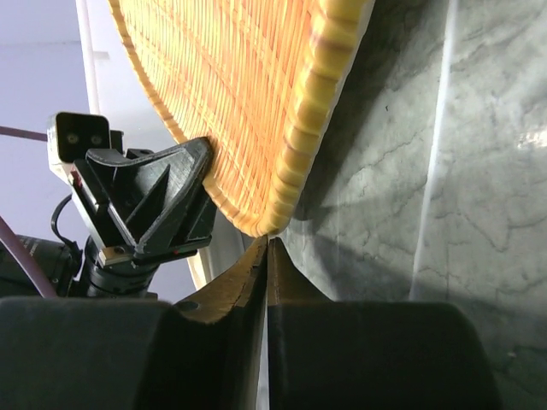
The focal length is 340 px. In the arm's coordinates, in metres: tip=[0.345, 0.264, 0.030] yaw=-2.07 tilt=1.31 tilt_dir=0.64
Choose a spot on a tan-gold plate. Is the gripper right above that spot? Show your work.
Tan-gold plate: at (245, 74)
Spot straight below the gripper: (308, 238)
Gap right in the picture ≈ -0.024 m
Gap up in the picture ≈ 0.069 m
Picture right, in the arm's axes = (cos(yaw), sin(yaw)) = (cos(-2.07), sin(-2.07)) = (-0.479, -0.878)
Picture up, in the arm's axes = (-sin(yaw), cos(yaw)) = (0.878, -0.479)
Move = gap right × picture right + gap up × picture up = -0.024 × (-0.479, -0.878) + 0.069 × (0.878, -0.479) = (0.072, -0.012) m
Target = tip + move = (0.345, 0.264) + (0.072, -0.012) = (0.417, 0.252) m
Distance to move = √(0.072² + (-0.012)²) = 0.073 m
Lined up (within 0.02 m)? 0.073 ≥ 0.02, so no
